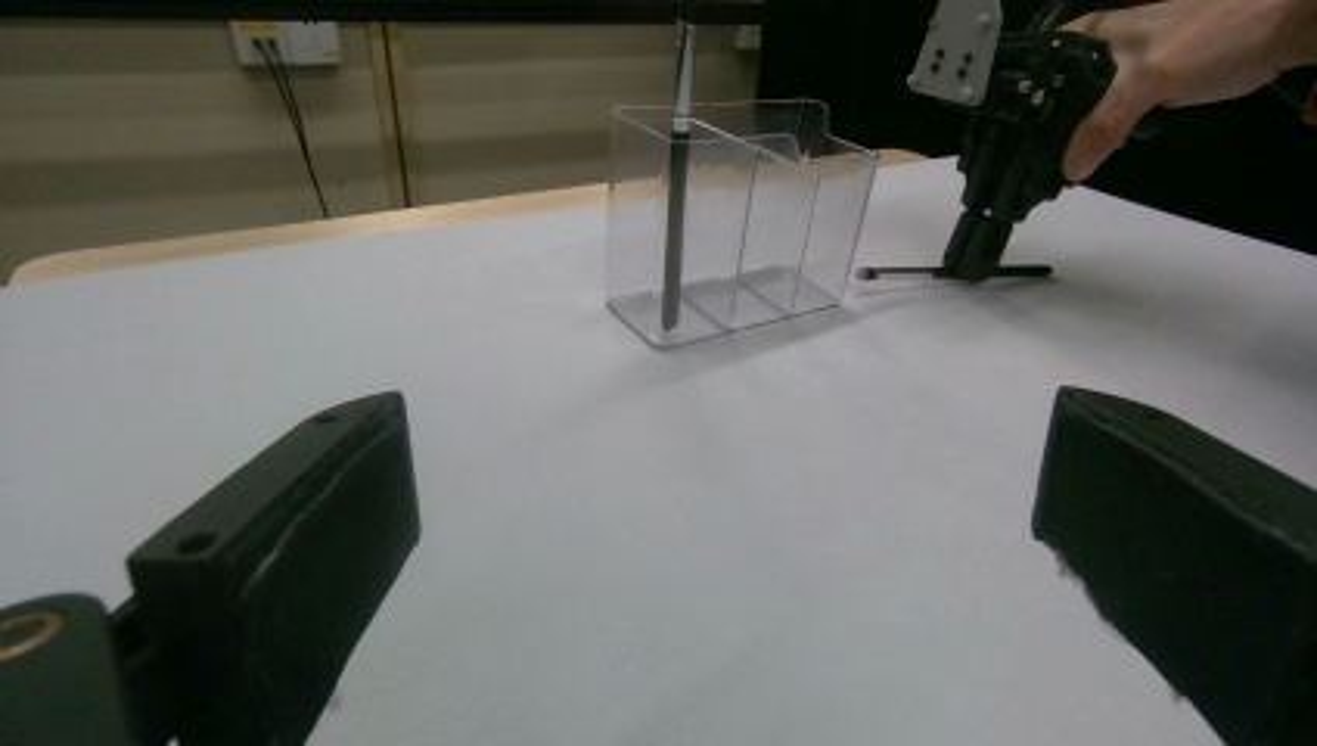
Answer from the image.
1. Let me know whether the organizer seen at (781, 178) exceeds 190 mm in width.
no
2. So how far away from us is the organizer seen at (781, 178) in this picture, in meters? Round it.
approximately 0.31 m
